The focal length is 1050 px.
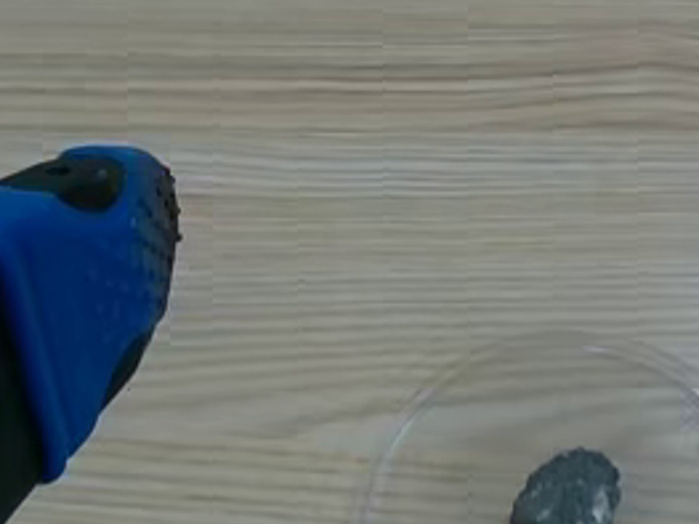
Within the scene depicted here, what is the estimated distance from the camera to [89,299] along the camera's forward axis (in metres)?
0.11

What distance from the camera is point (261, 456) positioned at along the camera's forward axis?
25.3 centimetres

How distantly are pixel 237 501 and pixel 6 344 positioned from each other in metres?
0.16

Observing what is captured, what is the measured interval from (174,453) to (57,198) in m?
0.16

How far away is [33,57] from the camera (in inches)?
12.68

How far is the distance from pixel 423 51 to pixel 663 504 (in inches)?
5.48

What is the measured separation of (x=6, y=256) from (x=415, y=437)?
0.539 feet

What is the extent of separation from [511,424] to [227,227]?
9.3 cm

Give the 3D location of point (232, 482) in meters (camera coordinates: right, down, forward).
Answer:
(-0.026, 0.051, 0.251)

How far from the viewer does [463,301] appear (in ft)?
0.85

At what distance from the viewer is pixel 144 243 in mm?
116

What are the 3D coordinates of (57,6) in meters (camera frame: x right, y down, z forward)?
(-0.089, -0.079, 0.329)

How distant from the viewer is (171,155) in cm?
29.6

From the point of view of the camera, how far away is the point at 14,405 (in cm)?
9.9

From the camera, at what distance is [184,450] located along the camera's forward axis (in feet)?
0.84

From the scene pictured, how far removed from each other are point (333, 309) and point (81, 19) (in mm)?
130

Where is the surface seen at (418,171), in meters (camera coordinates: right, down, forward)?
(0.019, -0.024, 0.276)

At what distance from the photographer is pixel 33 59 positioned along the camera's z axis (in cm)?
32.1
